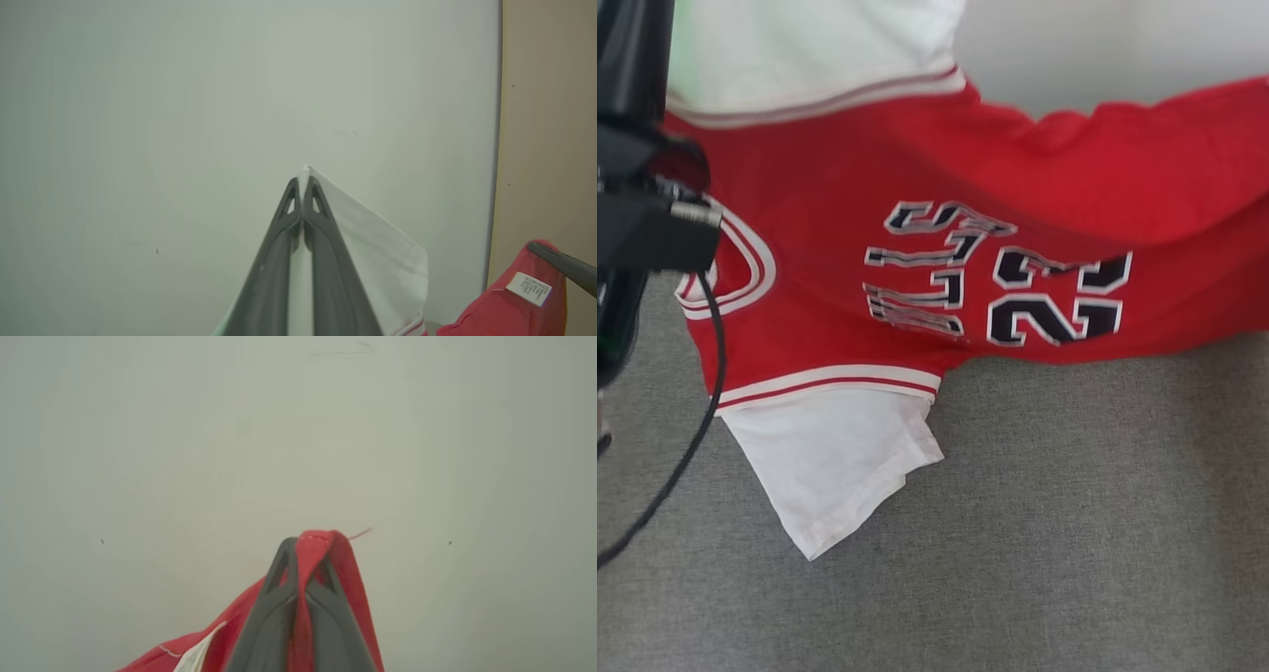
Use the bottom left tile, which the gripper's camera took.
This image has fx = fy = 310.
How much distance separates the camera from point column 376, row 490, in millimetres? 472 millimeters.
point column 116, row 551 or point column 521, row 460 nearer to camera Point column 521, row 460.
How much larger is the depth of point column 47, row 443 than that of point column 490, row 361, in millimetres? 104 millimeters.
Find the depth of point column 303, row 394. Answer in millimetres. 450 millimeters.
Estimate the real-world distance between point column 47, row 443 and point column 490, row 361. Answer in millimetres. 647 millimeters.
How far into the scene is point column 447, row 413, counting from the camera, in millimetres? 433 millimeters.
How far are point column 116, row 551 and point column 303, row 394 from each other, in millimetres? 390 millimeters.
Between point column 447, row 413 and point column 376, row 490, how far is it, in millimetres? 141 millimeters.
